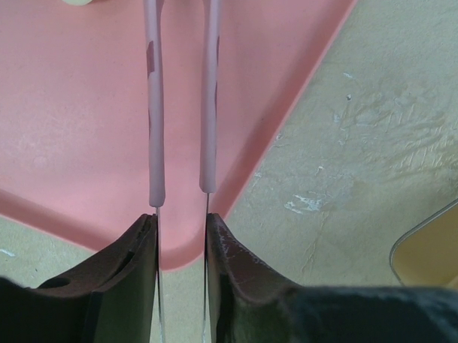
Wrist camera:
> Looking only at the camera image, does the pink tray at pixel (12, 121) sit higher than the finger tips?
Yes.
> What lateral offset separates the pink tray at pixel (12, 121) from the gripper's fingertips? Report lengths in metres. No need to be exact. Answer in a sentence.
My estimate is 0.09 m to the left.
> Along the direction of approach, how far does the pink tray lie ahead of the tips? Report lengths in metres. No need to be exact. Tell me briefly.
Around 0.05 m forward.
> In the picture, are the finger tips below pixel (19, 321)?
No.
